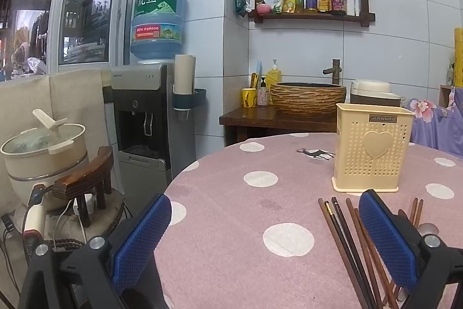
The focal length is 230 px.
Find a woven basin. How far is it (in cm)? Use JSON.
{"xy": [299, 99], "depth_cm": 100.8}
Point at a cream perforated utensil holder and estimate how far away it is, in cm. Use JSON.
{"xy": [373, 134], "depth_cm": 36.9}
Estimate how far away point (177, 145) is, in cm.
102.3
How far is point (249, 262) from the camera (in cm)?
24.0
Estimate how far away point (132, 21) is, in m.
0.871
